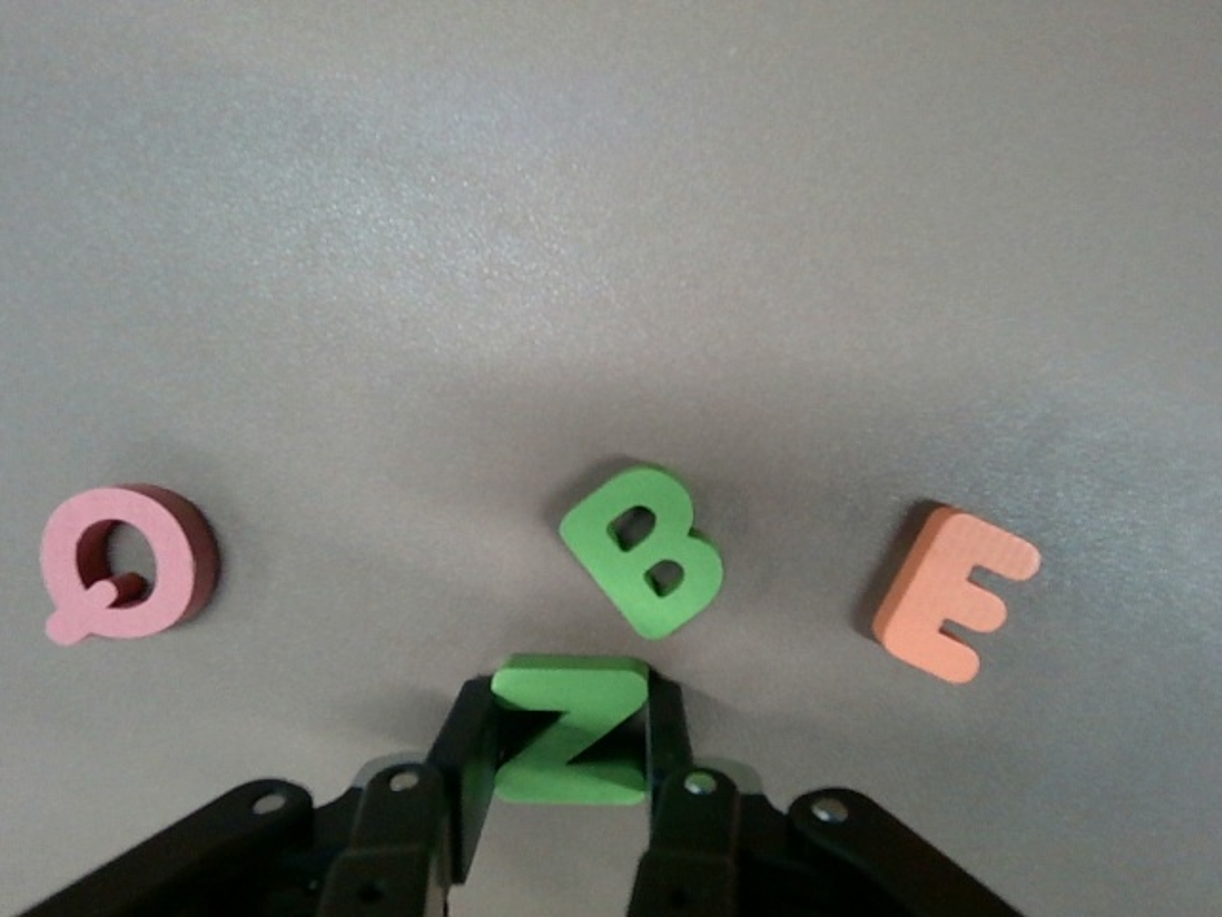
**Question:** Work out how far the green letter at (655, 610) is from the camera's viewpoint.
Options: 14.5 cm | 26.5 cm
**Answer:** 14.5 cm

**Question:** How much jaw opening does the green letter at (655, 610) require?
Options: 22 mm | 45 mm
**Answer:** 22 mm

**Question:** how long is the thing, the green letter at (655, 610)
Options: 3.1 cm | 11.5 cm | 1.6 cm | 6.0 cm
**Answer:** 3.1 cm

